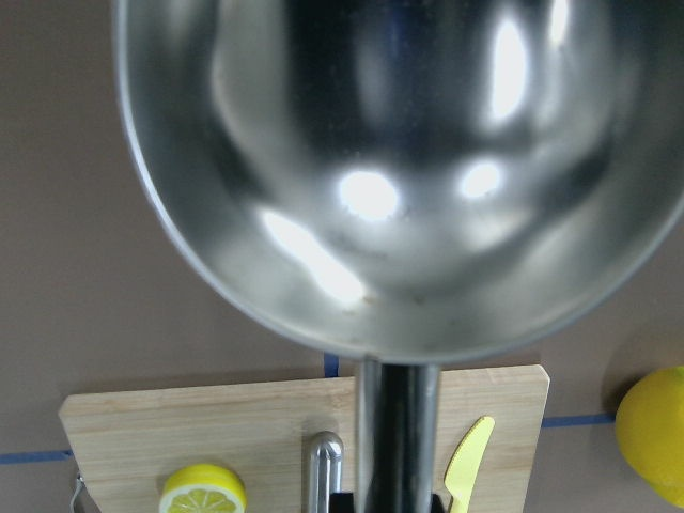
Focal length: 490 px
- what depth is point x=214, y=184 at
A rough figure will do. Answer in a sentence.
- Seen from the camera, point x=214, y=184 lies at a depth of 0.12 meters.
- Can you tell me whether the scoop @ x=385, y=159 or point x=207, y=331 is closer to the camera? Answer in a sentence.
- Between the scoop @ x=385, y=159 and point x=207, y=331, the one closer to the camera is the scoop @ x=385, y=159.
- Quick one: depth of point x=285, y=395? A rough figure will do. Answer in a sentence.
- In camera coordinates, point x=285, y=395 has a depth of 0.33 meters.
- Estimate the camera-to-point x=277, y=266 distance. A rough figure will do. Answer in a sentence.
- Point x=277, y=266 lies at roughly 0.12 meters from the camera.
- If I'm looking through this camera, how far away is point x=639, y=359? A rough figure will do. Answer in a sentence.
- Seen from the camera, point x=639, y=359 lies at a depth of 0.36 meters.
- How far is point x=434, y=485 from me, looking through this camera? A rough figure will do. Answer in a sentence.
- In camera coordinates, point x=434, y=485 has a depth of 0.38 meters.
